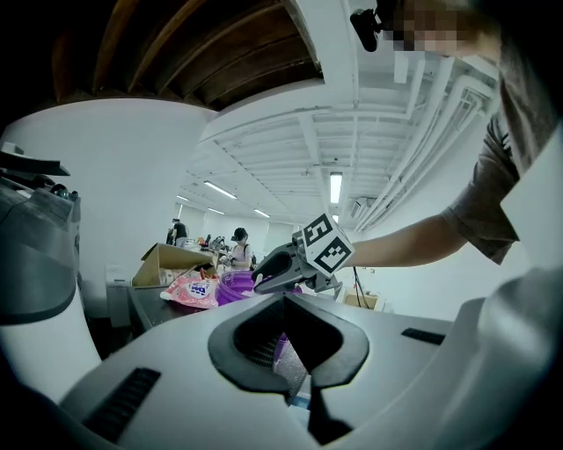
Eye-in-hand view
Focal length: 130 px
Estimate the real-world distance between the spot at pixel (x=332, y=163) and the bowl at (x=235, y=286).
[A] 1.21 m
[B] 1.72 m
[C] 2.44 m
C
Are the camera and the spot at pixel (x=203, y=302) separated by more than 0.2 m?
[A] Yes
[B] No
A
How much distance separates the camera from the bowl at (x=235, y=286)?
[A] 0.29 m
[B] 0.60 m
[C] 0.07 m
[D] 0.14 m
A
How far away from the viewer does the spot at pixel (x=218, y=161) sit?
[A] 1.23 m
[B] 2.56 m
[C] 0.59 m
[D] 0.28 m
B
